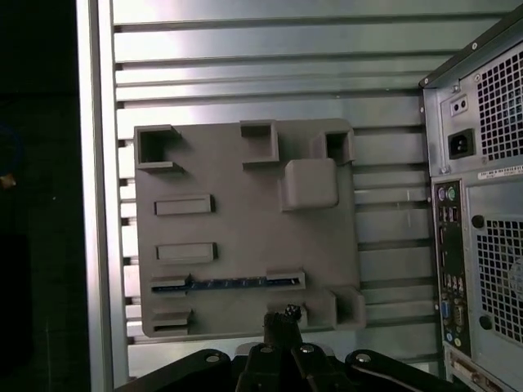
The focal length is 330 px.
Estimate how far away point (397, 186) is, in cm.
33.6
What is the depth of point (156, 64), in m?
0.332
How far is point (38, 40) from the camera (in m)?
1.146
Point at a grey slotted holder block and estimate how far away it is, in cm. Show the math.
Location: (249, 199)
Opposite edges: (138, 234), (354, 222)
Apparent span = √((354 - 138)² + (234 - 222)²) = 216 px
Actual span ≈ 21.5 cm
Depth = focal length × actual span / apparent span = 330 × 21.5 / 216 = 32.8 cm
